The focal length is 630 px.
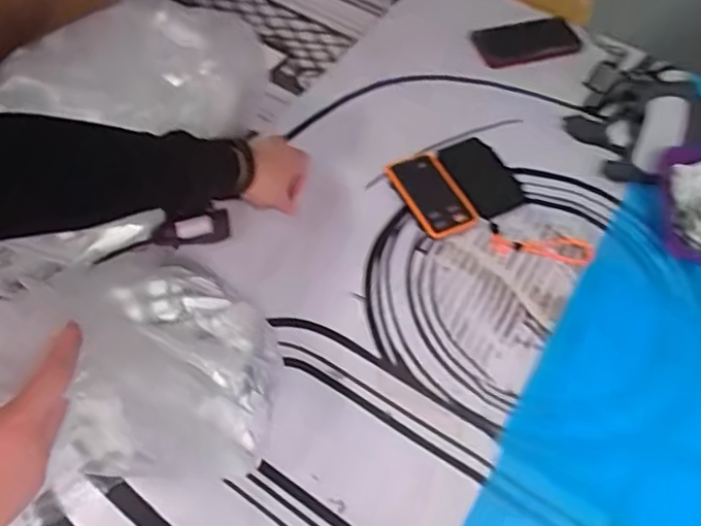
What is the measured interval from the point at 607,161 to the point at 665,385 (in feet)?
1.173

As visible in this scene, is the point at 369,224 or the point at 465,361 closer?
the point at 465,361

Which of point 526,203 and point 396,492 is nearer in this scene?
point 396,492

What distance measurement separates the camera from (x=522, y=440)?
2.042 ft

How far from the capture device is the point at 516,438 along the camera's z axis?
2.043 feet

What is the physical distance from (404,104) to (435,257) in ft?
1.110

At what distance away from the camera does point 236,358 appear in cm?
52.7

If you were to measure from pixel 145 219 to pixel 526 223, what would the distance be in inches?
18.22

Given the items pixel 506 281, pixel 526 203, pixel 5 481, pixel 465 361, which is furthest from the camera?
pixel 526 203

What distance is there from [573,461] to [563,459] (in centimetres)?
1.0

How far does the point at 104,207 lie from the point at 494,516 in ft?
1.549

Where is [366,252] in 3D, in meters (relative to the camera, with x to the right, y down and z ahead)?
(0.020, -0.013, 0.768)

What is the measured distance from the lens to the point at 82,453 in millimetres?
544

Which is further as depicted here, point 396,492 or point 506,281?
point 506,281

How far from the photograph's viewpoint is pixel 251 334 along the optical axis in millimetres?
545

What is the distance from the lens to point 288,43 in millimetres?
988

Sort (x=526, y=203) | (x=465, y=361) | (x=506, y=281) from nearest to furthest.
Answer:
(x=465, y=361), (x=506, y=281), (x=526, y=203)

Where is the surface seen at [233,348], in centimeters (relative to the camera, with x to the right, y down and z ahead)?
(-10.0, 7.2, 53.6)

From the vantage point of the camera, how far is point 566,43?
1130 millimetres

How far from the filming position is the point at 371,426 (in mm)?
623

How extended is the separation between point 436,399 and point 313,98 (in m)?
0.522

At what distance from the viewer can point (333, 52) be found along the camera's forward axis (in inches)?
39.60

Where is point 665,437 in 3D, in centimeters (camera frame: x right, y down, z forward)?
(31.5, 17.5, 63.0)
